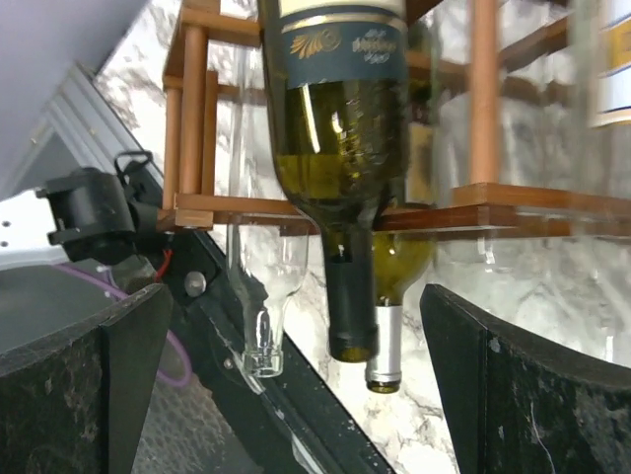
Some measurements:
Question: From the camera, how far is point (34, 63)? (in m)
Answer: 0.572 metres

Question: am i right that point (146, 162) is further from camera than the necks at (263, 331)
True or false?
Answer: True

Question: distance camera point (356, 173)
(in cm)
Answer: 20.5 centimetres

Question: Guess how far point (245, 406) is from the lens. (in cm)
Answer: 47.8 centimetres

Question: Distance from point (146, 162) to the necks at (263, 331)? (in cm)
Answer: 33.8 centimetres

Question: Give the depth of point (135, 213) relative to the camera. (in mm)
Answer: 463 millimetres

